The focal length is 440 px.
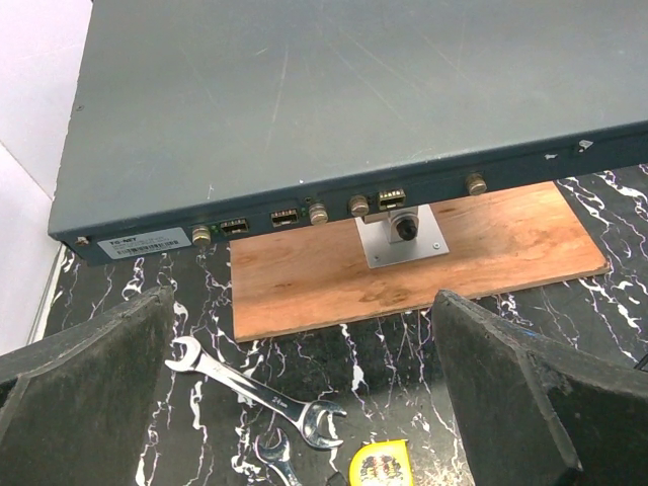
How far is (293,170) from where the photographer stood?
0.237 meters

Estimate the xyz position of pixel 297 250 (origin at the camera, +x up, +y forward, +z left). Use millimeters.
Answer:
(-10, 563, 35)

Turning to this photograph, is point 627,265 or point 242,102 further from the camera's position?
point 627,265

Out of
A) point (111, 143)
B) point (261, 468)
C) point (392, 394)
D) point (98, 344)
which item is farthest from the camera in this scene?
point (392, 394)

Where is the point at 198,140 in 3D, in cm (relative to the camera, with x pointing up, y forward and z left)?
(6.0, 25.5, 7.4)

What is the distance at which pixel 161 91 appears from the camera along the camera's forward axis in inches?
11.07

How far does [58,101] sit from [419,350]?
0.555 m

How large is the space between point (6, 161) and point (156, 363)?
25.06 inches

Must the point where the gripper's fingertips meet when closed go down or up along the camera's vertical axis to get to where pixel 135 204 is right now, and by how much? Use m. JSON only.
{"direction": "up", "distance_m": 0.040}

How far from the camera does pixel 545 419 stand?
0.081 metres

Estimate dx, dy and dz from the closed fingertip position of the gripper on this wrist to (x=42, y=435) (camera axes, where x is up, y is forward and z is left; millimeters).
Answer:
(-15, -75, 42)

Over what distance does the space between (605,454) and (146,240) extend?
0.776 feet

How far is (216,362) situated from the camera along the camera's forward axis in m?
0.491

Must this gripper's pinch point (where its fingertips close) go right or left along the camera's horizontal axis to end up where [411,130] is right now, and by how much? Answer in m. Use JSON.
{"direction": "right", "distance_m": 0.056}

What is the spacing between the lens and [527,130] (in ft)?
0.785

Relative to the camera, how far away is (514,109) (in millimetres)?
248

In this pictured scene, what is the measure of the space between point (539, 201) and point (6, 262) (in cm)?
71.3

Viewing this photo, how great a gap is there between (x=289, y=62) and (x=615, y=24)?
20.6 centimetres

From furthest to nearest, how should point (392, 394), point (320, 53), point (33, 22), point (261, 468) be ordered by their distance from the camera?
point (33, 22) > point (392, 394) > point (261, 468) > point (320, 53)

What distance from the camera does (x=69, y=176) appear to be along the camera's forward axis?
0.249 meters

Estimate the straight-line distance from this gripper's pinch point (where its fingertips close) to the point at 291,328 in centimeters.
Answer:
36.3

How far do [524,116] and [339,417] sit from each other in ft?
1.095

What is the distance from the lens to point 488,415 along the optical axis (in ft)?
0.346

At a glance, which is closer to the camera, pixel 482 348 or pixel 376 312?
pixel 482 348

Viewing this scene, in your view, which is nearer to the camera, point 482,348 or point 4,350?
point 482,348

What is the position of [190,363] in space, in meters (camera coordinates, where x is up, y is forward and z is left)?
(-0.138, 0.492, 0.152)

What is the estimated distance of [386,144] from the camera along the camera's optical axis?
9.53 inches
